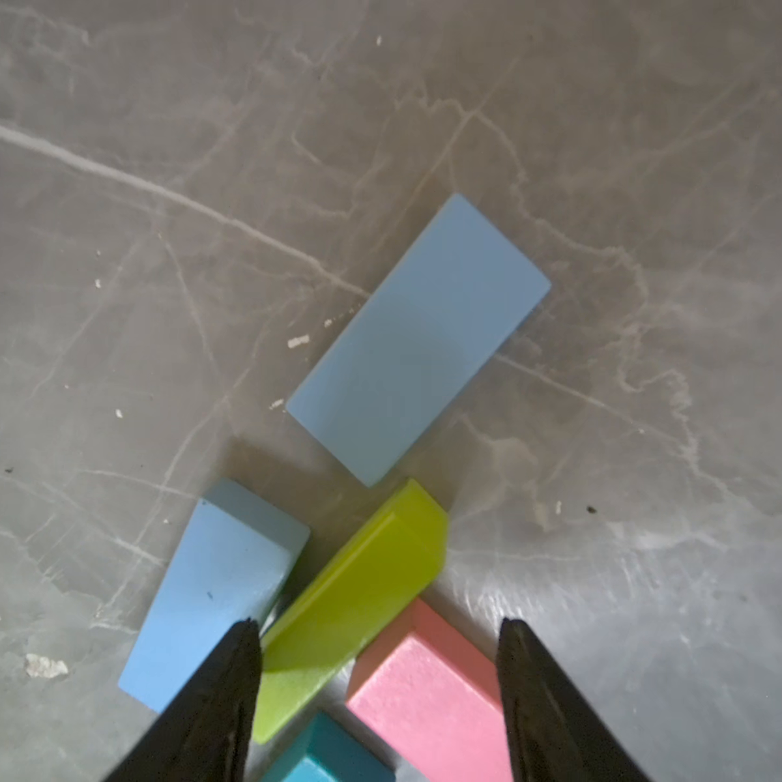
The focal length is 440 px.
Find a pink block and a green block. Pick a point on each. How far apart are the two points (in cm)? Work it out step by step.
Pink block: at (425, 696), depth ≈ 11.1 cm
Green block: at (390, 560), depth ≈ 10.0 cm
Gap across the image ≈ 3.7 cm
Depth gap = 11.1 - 10.0 = 1.1 cm
Straight-line distance = √(gap across the image² + depth gap²) = √(3.7² + 1.1²) = 3.9 cm
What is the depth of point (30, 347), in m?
0.130
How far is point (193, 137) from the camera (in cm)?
11.6
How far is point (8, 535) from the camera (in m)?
0.139
